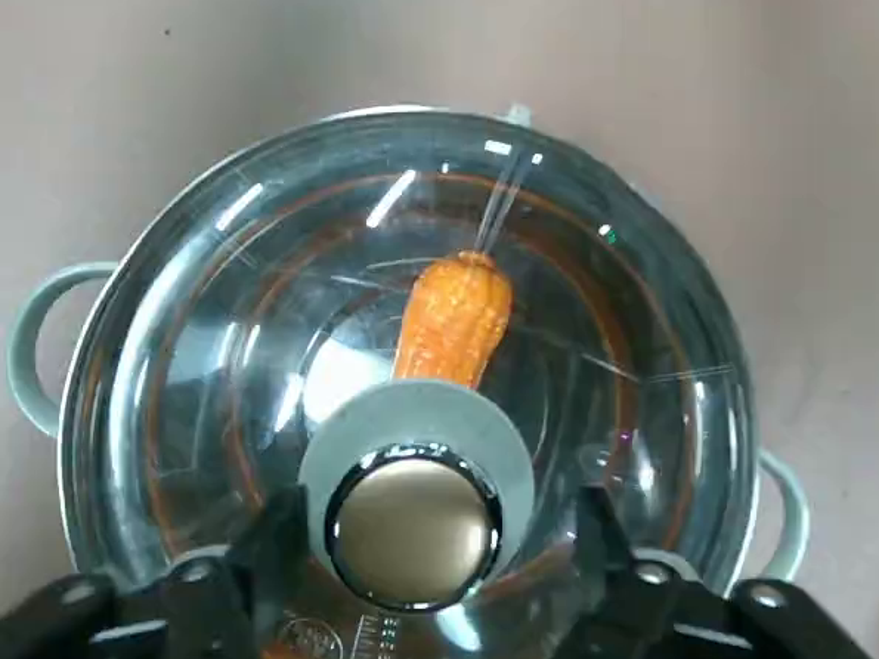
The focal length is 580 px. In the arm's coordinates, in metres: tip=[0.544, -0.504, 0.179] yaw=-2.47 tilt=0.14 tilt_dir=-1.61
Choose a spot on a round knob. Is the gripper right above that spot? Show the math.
Round knob: at (411, 528)
Where the gripper would land: (445, 507)
Gap right in the image: about -0.009 m
Gap up in the image: about 0.000 m
Image right, in the arm's axes = (cos(yaw), sin(yaw)) = (cos(-2.47), sin(-2.47)) = (-0.783, -0.622)
Image up, in the arm's axes = (-sin(yaw), cos(yaw)) = (0.622, -0.783)
Move = gap right * image right + gap up * image up = -0.009 * (-0.783, -0.622) + 0.000 * (0.622, -0.783) = (0.007, 0.006) m
New position = tip + move = (0.544, -0.504) + (0.007, 0.006) = (0.551, -0.498) m
Distance to move = sqrt(0.007^2 + 0.006^2) = 0.009 m
Lined up (within 0.02 m)? 0.009 < 0.02, so yes
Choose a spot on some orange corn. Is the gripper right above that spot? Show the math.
Orange corn: at (451, 321)
Where the gripper would land: (445, 507)
Gap right in the image: about 0.004 m
Gap up in the image: about 0.049 m
Image right, in the arm's axes = (cos(yaw), sin(yaw)) = (cos(-2.47), sin(-2.47)) = (-0.783, -0.622)
Image up, in the arm's axes = (-sin(yaw), cos(yaw)) = (0.622, -0.783)
Move = gap right * image right + gap up * image up = 0.004 * (-0.783, -0.622) + 0.049 * (0.622, -0.783) = (0.027, -0.041) m
New position = tip + move = (0.544, -0.504) + (0.027, -0.041) = (0.571, -0.545) m
Distance to move = sqrt(0.027^2 + (-0.041)^2) = 0.049 m
Lined up (within 0.02 m)? 0.049 >= 0.02, so no
